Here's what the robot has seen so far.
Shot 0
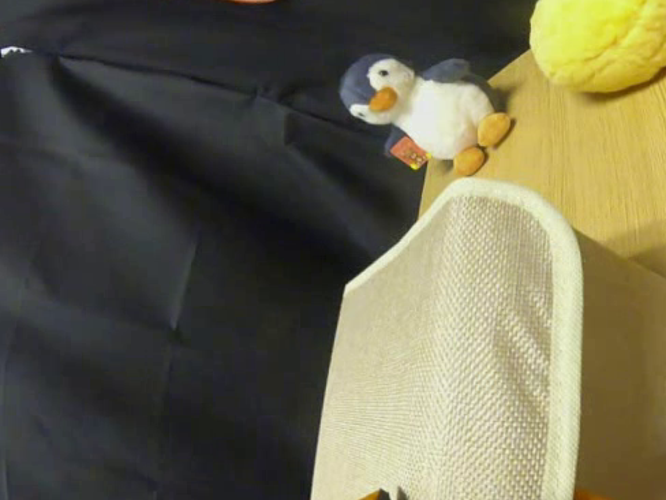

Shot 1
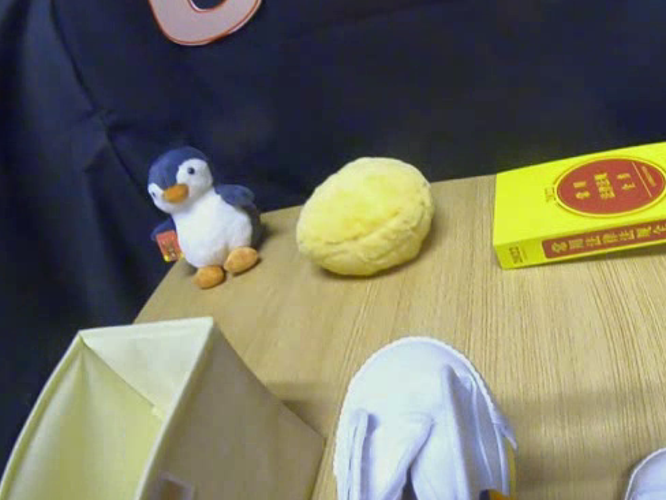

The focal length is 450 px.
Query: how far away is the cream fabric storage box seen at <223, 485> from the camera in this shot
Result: It's about 236 millimeters away.
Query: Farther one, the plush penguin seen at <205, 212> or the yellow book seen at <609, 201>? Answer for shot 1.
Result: The plush penguin, by depth.
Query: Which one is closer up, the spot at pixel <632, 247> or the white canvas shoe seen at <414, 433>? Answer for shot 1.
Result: the white canvas shoe seen at <414, 433>
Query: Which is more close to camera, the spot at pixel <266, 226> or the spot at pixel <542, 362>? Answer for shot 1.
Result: Going with the spot at pixel <542, 362>.
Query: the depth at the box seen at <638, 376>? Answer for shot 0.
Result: It's 158 millimeters away.
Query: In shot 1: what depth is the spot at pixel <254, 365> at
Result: The camera is 488 millimeters from the spot at pixel <254, 365>.
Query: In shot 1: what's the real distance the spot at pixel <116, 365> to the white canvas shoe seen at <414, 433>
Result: Looks like 324 millimeters.
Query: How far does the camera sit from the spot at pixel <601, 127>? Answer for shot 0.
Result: It's about 360 millimeters away.
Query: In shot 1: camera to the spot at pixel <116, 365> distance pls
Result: I'd estimate 365 millimeters.
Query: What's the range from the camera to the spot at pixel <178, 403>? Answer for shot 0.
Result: That's 820 millimeters.
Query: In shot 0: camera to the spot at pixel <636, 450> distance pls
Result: 144 millimeters, roughly.
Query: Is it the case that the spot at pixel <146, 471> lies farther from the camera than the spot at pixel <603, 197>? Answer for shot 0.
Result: yes
